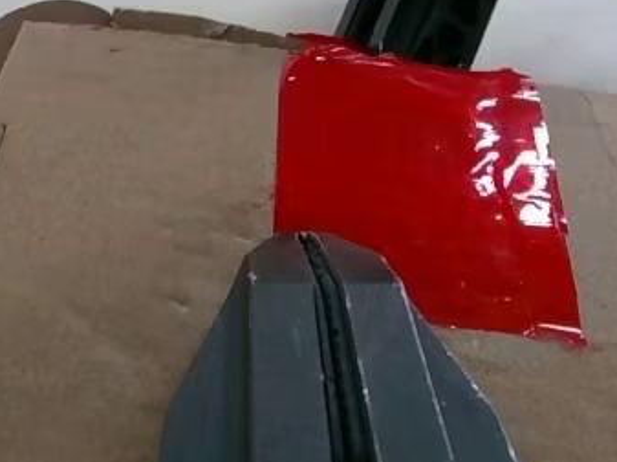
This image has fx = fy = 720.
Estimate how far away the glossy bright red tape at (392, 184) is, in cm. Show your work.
Actual span ≈ 4.8 cm
Opposite edges: (277, 169), (562, 207)
Span in the image = sqrt((562 - 277)^2 + (207 - 169)^2) = 288 px
Distance from the camera = focal length * actual span / span in the image = 720 * 4.8 / 288 = 12.0 cm
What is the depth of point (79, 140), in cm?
12.0
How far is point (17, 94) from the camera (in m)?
0.124
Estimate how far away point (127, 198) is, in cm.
11.3
